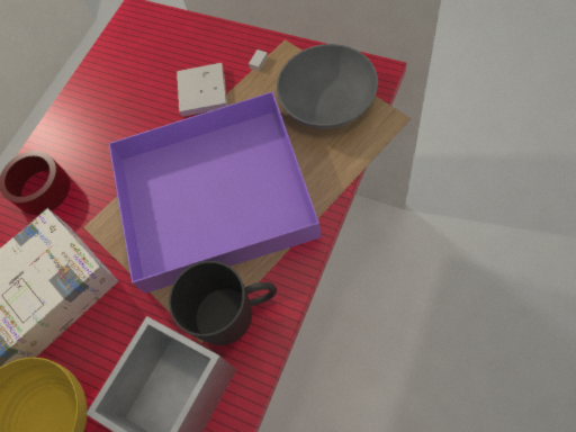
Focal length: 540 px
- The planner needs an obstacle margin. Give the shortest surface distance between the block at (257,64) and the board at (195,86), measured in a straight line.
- 1.9 in.
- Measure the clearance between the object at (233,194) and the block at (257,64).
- 3.6 in.
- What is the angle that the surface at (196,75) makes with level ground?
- 1 deg.
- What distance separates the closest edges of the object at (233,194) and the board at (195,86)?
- 1.5 in.
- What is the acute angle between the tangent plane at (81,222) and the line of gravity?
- 88 deg.
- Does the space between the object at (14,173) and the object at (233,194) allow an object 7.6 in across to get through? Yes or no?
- No.
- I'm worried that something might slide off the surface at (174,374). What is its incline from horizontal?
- 0 deg.
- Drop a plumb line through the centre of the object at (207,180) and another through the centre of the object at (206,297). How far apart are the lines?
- 7.7 in.
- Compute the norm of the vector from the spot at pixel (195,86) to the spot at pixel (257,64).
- 4.5 in.
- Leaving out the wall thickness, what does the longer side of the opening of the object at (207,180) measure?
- 10.7 in.
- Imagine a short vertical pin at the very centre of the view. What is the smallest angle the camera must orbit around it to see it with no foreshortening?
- 64 deg.
